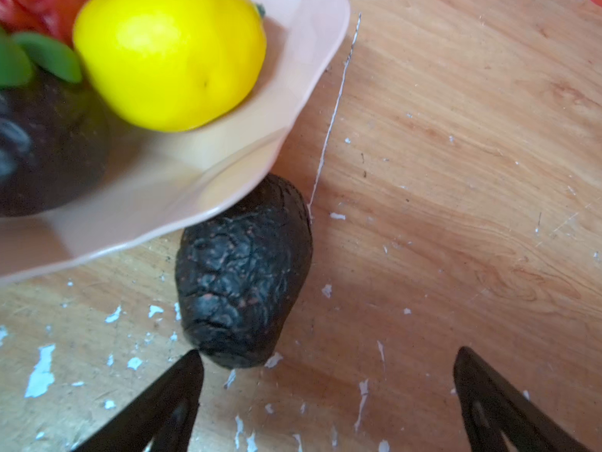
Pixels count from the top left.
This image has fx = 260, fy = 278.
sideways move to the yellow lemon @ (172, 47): 6.5 cm left
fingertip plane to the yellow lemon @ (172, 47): 5.9 cm
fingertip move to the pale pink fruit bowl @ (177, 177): 7.7 cm left, 4.6 cm up and 6.0 cm forward
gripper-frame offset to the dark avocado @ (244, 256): 3.4 cm left, 3.1 cm up and 1.9 cm forward
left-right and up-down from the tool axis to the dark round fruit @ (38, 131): 10.2 cm left and 7.2 cm up
